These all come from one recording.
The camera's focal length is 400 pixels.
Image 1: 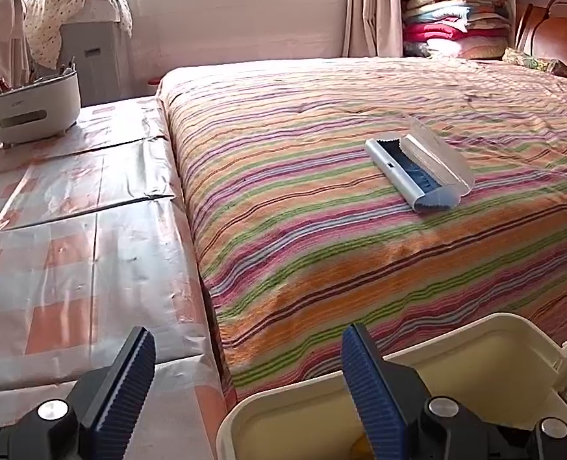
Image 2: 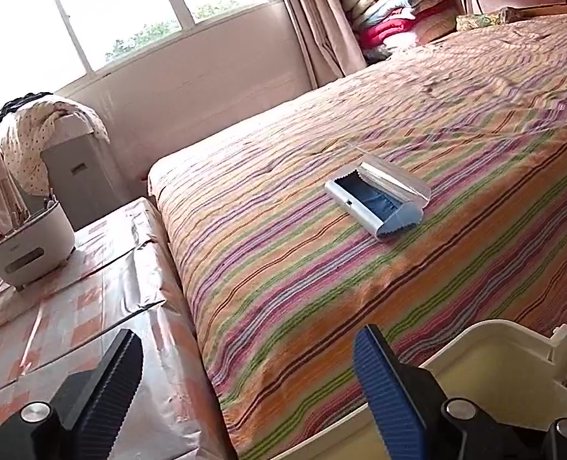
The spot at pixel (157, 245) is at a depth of 670 mm.
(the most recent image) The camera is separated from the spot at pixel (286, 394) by 287 mm.
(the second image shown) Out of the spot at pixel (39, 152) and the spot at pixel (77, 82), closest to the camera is the spot at pixel (39, 152).
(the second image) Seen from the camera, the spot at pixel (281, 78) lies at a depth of 2812 mm.
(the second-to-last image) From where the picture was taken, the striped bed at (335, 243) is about 328 mm away.
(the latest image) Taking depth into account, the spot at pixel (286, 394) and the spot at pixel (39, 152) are 2071 mm apart.
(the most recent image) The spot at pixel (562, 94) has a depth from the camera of 529 mm.
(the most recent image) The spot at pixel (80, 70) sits 2311 mm from the camera.
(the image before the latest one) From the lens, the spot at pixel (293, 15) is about 2556 mm away.
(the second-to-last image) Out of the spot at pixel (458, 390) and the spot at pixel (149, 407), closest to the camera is the spot at pixel (149, 407).
